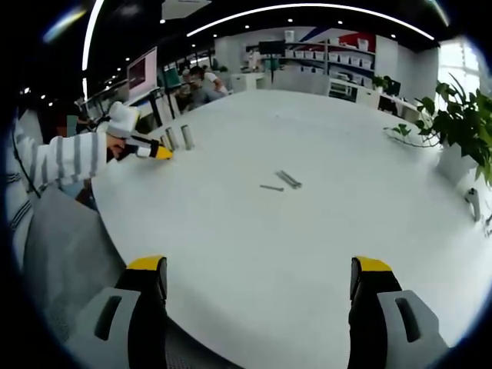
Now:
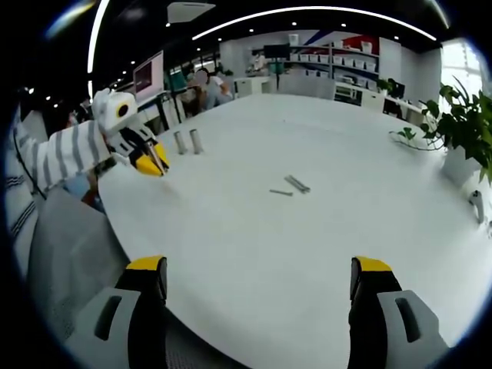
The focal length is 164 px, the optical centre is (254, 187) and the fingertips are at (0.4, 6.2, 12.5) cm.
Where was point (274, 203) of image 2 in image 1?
[266, 199]
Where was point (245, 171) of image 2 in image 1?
[237, 166]
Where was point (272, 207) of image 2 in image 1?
[265, 203]
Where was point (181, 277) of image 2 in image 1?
[177, 276]
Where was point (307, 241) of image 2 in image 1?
[300, 237]
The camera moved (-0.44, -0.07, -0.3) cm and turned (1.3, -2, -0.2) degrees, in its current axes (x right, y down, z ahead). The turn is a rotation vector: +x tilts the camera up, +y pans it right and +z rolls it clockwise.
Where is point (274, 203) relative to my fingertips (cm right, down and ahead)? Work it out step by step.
Match in image 1: (266, 199)
Lens distortion: small
With the camera's turn undone = (266, 199) rotated by (-1.3, 2, 0.2) degrees = (272, 203)
Parallax in x = 272 - 274 = -2 px, too small to triangulate
Depth by eye ~ 25.3 cm
Right of the camera = (x - centre x) * depth / focal length = (274 - 254) * 25.3 / 164 = 3.1 cm
Down from the camera = (y - centre y) * depth / focal length = (203 - 187) * 25.3 / 164 = 2.5 cm
From the fingertips = (right, down, depth) - fingertips = (3.1, 2.5, 25.3) - (0.4, 6.2, 12.5) = (2.7, -3.7, 12.8) cm
Would the fingertips close on that exact spot? no
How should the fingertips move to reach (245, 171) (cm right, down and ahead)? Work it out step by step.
Match in image 1: (237, 166)
Lens distortion: small
With the camera's turn undone = (237, 166) rotated by (-1.3, 2, 0.2) degrees = (243, 170)
Parallax in x = 243 - 245 = -2 px, too small to triangulate
Depth by eye ~ 32.7 cm
Right of the camera ~ -1.7 cm
Down from the camera ~ -3.4 cm
From the fingertips = (right, down, depth) - fingertips = (-1.7, -3.4, 32.7) - (0.4, 6.2, 12.5) = (-2.1, -9.6, 20.2) cm
Would the fingertips close on that exact spot? no
